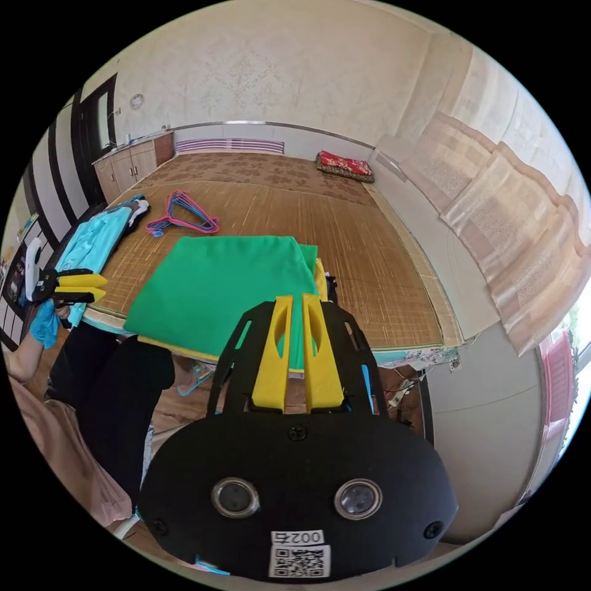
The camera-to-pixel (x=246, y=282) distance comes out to 29 cm.
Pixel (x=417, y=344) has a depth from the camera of 52 cm.
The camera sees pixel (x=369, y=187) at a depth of 128 cm.
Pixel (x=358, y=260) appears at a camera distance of 68 cm.
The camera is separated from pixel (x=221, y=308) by 26 cm.
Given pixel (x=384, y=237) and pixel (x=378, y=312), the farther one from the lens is pixel (x=384, y=237).
